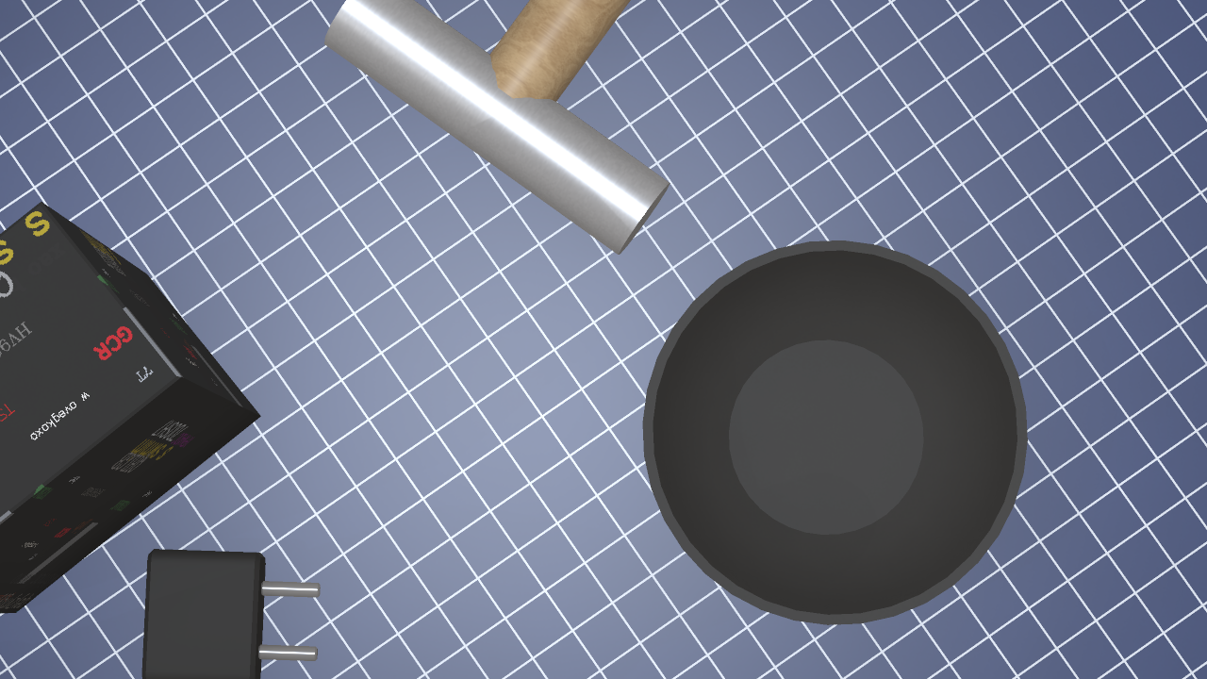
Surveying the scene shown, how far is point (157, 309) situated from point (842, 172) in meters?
0.217

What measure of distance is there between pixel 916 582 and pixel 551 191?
159 millimetres

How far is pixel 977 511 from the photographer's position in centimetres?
82.5

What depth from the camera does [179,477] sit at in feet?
2.758

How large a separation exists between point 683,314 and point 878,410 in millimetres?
73

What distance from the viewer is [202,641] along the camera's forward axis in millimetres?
827

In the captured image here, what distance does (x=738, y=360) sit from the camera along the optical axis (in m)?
0.845

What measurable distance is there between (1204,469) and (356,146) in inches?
10.92

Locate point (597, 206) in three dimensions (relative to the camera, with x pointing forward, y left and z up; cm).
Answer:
(83.2, 0.2, 4.0)

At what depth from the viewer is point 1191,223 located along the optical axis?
2.812 ft

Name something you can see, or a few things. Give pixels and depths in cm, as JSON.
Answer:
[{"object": "bowl", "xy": [834, 432], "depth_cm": 84.7}]

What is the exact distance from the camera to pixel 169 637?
0.827m

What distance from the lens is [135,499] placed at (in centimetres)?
81.4

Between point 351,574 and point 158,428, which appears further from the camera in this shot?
point 351,574

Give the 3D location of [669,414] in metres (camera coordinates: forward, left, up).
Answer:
(0.827, -0.019, -0.022)

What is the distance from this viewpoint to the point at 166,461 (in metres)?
0.793

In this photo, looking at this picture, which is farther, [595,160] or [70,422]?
[595,160]

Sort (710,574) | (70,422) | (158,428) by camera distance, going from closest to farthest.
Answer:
(70,422) → (158,428) → (710,574)
